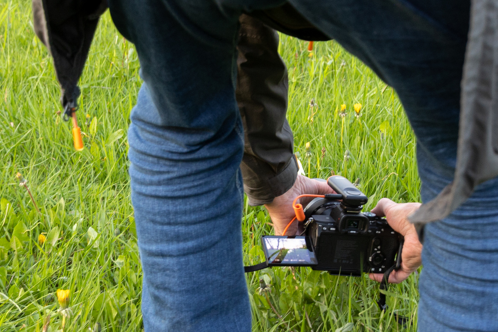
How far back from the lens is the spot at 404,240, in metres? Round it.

1.31 m

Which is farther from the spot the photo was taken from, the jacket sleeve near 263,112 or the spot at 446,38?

The jacket sleeve near 263,112

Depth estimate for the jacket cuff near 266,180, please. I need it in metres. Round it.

1.48 m

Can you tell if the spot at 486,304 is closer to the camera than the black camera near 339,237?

Yes

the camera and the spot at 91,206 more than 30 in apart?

Yes

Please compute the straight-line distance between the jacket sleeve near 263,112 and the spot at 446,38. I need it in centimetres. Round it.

65 cm

